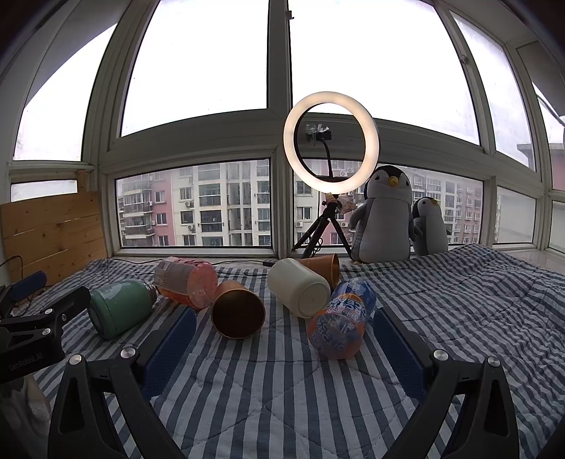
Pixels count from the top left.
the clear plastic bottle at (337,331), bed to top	2.4 in
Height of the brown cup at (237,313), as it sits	2.7 in
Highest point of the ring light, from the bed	16.0 in
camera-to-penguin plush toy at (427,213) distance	22.5 in
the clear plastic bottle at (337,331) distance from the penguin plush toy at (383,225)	16.7 in
